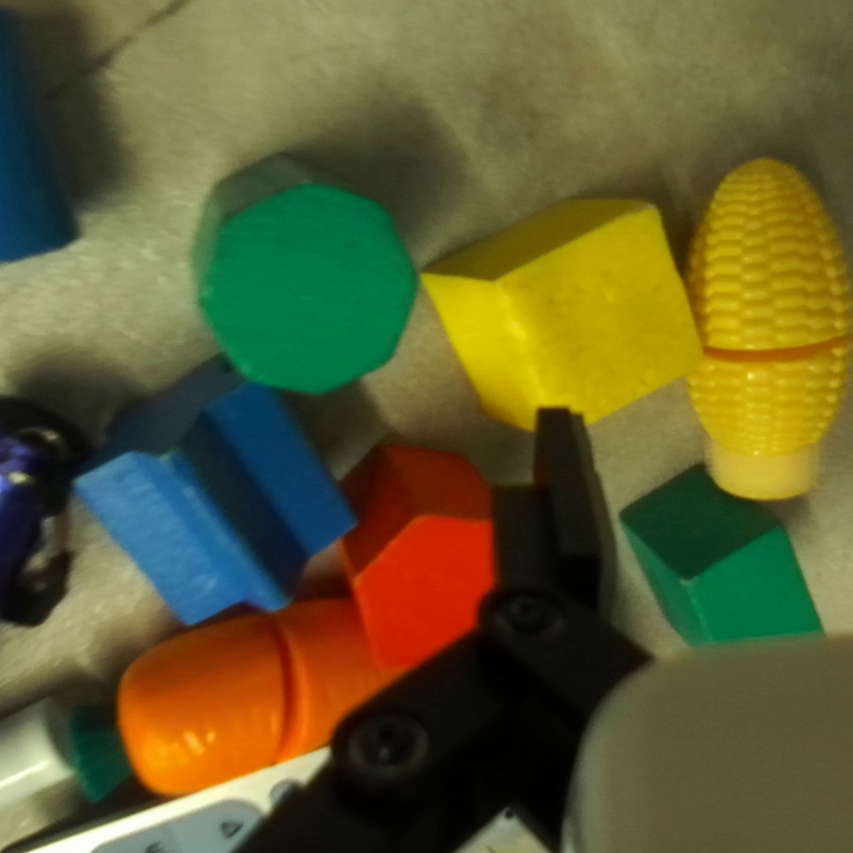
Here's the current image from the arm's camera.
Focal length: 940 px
i wonder if the yellow block located at column 562, row 302 is wider than 7.3 cm
Return a boolean.
=> false
I need to know which is nearer the camera, the green block located at column 305, row 266 or the yellow toy corn located at column 768, row 272.
=> green block
Camera-to-yellow block located at column 562, row 302 range, in cm? Number only.
=> 19.3
